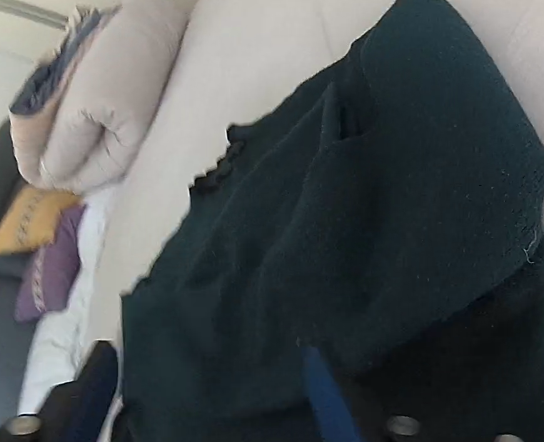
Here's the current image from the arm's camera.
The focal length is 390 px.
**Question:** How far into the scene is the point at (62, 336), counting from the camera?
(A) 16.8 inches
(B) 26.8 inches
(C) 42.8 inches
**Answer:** C

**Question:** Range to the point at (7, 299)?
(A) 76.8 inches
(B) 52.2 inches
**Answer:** B

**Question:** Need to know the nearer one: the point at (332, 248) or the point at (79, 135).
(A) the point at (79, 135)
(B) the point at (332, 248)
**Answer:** B

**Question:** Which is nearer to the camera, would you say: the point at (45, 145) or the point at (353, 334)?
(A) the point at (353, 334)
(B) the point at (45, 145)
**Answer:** A

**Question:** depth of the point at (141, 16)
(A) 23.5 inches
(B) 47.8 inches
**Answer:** B

